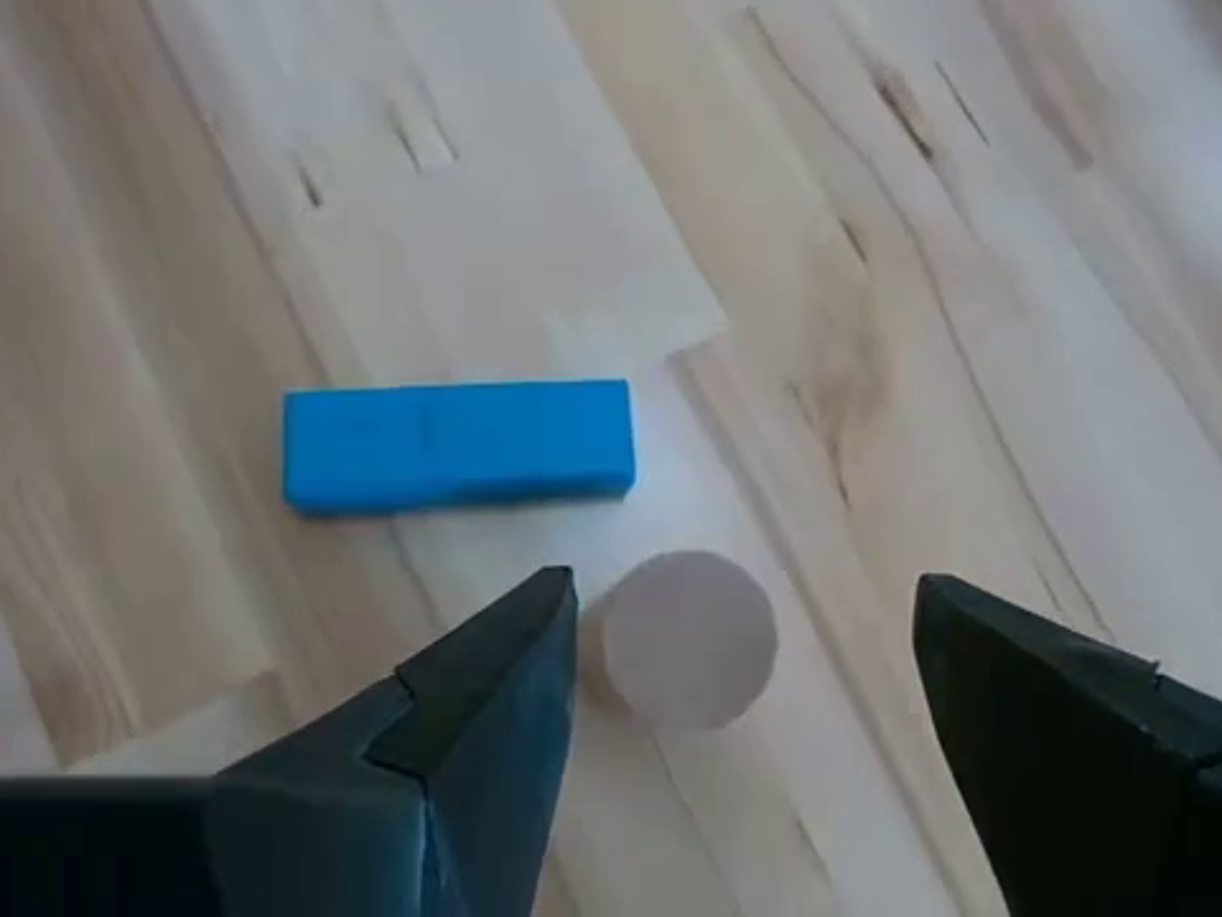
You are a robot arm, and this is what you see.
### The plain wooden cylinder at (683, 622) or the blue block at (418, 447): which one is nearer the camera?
plain wooden cylinder

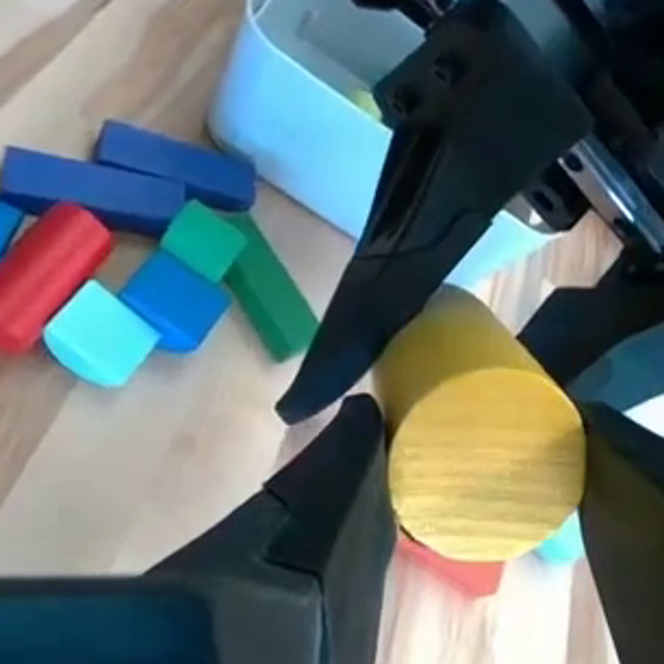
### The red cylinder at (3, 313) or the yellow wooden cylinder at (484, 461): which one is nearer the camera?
yellow wooden cylinder

